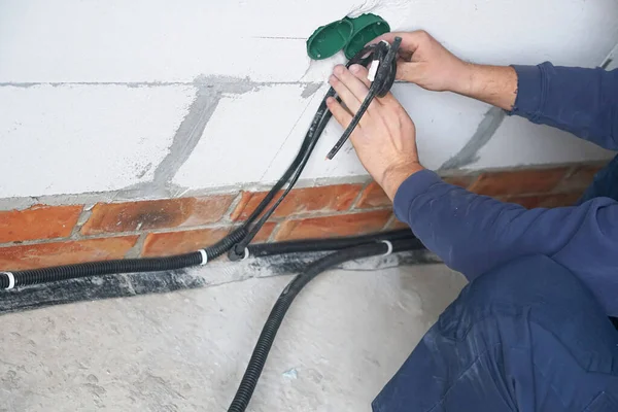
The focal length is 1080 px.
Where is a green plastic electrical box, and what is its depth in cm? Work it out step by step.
Position in the image: (345, 36)
Edge pixels: (307, 48), (387, 23)
Size in the image = sqrt((387 - 307)^2 + (48 - 23)^2) = 84 px
True size: about 13.3 cm
Depth = focal length * true size / size in the image = 1080 * 13.3 / 84 = 171.0 cm
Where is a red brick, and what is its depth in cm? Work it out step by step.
Position in the image: (156, 214)
Edge pixels: (83, 225), (229, 206)
Size in the image = sqrt((229 - 83)^2 + (225 - 206)^2) = 147 px
True size: about 24.9 cm
Depth = focal length * true size / size in the image = 1080 * 24.9 / 147 = 182.9 cm
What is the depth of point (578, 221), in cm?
161.4
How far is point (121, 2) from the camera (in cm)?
149.9
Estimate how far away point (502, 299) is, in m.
1.611
